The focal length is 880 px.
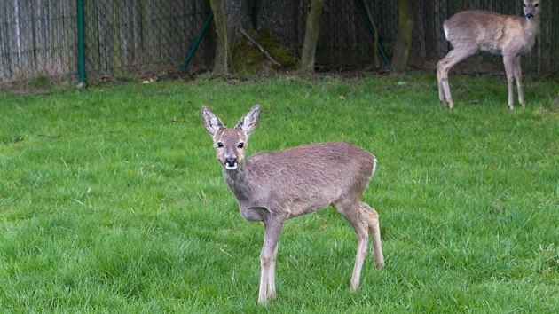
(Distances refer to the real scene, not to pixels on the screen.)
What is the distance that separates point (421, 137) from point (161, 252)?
4125 mm

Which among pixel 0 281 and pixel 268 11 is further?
pixel 268 11

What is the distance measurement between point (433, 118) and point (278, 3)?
16.7 feet

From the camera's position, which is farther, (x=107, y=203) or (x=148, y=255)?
(x=107, y=203)

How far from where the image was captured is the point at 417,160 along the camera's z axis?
26.3 ft

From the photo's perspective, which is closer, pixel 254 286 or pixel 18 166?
pixel 254 286

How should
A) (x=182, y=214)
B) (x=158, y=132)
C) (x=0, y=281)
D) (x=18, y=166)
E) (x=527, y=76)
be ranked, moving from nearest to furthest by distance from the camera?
(x=0, y=281), (x=182, y=214), (x=18, y=166), (x=158, y=132), (x=527, y=76)

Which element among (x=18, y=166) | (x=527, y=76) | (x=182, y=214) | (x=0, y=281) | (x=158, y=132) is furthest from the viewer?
(x=527, y=76)

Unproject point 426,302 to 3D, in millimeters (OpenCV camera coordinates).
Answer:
(791, 786, 4723)

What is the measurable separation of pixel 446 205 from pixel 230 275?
6.72 ft

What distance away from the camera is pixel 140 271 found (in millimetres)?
5164

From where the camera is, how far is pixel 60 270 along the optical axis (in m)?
5.09

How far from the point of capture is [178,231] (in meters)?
6.03

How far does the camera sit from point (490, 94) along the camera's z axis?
1129 centimetres

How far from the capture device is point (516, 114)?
32.4 ft

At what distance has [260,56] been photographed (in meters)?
13.5

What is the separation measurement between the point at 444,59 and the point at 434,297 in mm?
7021

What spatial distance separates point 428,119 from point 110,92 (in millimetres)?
4178

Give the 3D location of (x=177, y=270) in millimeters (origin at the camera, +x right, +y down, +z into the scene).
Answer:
(-612, 681, 5238)

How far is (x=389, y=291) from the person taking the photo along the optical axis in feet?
16.2

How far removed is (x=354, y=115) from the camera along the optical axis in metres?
9.81

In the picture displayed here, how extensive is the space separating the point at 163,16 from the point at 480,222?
29.3ft

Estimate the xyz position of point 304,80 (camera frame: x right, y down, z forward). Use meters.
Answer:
(0.35, -1.07, 12.27)
